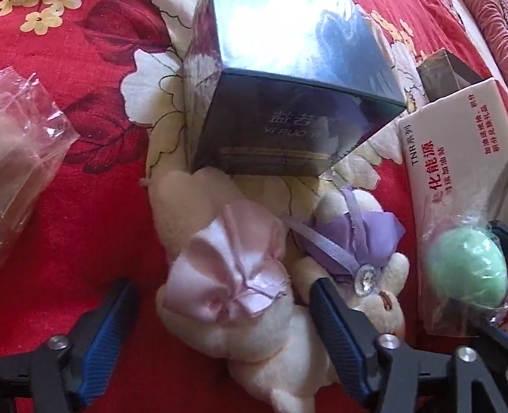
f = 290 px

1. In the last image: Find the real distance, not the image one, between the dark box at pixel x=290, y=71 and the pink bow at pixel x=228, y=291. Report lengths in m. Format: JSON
{"answer_m": 0.068}
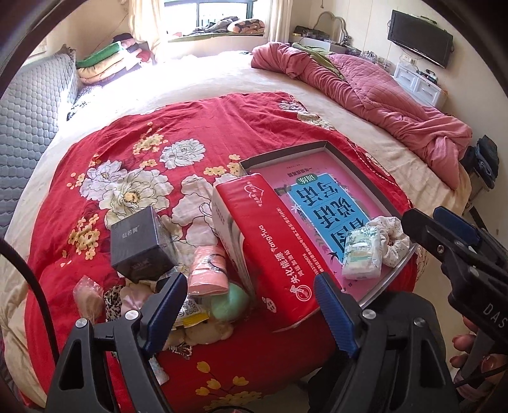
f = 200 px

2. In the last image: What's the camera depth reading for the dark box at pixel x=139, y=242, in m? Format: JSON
{"answer_m": 0.210}
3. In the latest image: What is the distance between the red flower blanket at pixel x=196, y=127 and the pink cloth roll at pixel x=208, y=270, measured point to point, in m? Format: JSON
{"answer_m": 0.414}
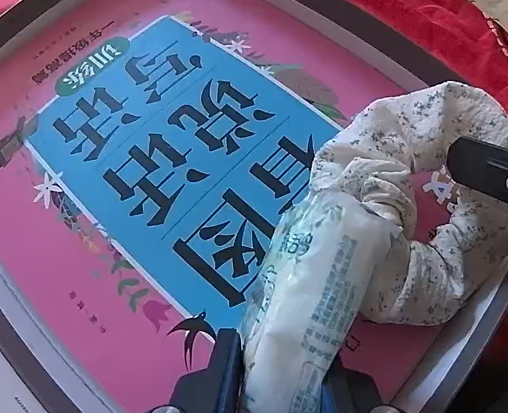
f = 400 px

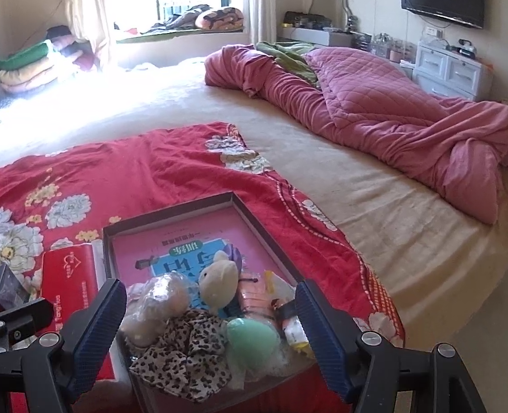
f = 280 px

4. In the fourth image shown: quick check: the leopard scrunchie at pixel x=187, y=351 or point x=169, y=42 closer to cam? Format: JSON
{"answer": "leopard scrunchie at pixel x=187, y=351"}
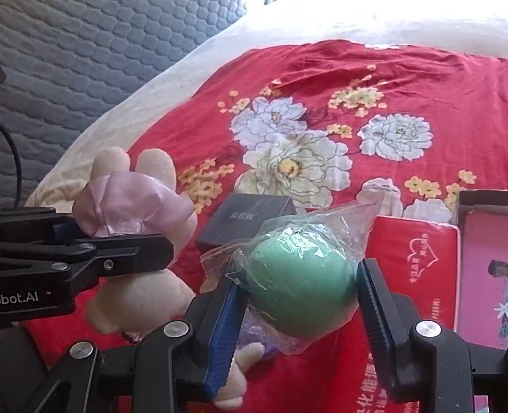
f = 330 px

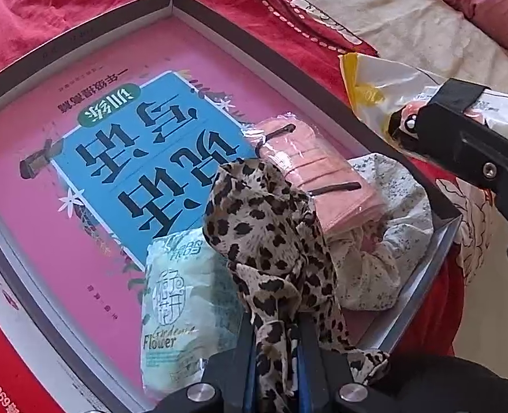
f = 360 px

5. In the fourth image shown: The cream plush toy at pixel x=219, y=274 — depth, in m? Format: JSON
{"answer_m": 0.268}
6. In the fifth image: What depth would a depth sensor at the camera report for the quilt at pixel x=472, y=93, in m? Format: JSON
{"answer_m": 0.422}
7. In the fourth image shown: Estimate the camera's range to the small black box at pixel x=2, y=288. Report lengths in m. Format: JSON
{"answer_m": 0.243}
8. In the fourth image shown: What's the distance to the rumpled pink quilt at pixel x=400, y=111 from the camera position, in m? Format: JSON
{"answer_m": 0.688}
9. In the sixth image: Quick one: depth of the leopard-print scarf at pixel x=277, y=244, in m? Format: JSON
{"answer_m": 0.116}
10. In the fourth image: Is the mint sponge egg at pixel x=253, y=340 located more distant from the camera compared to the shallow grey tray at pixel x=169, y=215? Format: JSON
{"answer": false}
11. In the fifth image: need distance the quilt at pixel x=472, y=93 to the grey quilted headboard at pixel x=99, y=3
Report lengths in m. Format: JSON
{"answer_m": 0.909}
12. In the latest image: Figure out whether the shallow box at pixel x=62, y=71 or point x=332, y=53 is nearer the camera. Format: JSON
{"answer": "shallow box at pixel x=62, y=71"}
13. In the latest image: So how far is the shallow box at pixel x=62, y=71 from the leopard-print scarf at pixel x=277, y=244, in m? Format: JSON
{"answer_m": 0.231}
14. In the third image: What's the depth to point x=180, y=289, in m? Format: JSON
{"answer_m": 0.159}
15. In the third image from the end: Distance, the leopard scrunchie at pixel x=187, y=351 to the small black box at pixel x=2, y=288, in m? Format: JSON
{"answer_m": 0.270}
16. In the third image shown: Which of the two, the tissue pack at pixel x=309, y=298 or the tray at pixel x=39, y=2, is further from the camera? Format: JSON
{"answer": "tray"}
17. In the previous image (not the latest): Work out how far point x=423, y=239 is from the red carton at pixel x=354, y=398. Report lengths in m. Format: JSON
{"answer_m": 0.117}
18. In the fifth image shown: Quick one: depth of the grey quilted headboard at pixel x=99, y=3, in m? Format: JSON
{"answer_m": 0.698}
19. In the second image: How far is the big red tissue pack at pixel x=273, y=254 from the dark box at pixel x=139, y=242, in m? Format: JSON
{"answer_m": 0.160}
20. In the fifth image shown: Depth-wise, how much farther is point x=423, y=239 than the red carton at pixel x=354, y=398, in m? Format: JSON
{"answer_m": 0.051}
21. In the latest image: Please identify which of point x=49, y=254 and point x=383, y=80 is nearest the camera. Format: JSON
{"answer": "point x=383, y=80"}
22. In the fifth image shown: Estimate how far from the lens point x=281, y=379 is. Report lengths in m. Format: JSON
{"answer_m": 0.252}
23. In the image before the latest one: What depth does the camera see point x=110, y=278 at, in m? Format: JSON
{"answer_m": 0.161}
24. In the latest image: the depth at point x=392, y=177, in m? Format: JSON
{"answer_m": 0.221}
